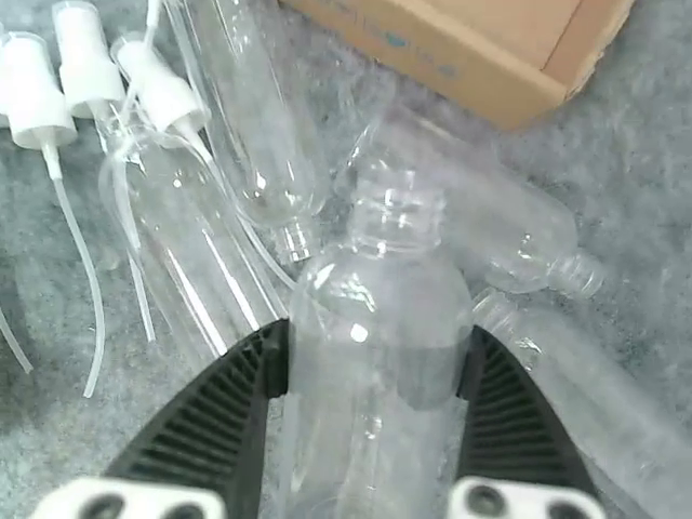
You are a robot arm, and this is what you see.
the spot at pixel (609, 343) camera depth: 22.1cm.
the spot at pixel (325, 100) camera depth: 21.5cm.
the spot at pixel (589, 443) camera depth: 22.0cm.
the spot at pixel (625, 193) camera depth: 22.0cm.
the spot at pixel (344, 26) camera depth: 20.2cm.
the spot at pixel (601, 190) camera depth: 22.0cm.
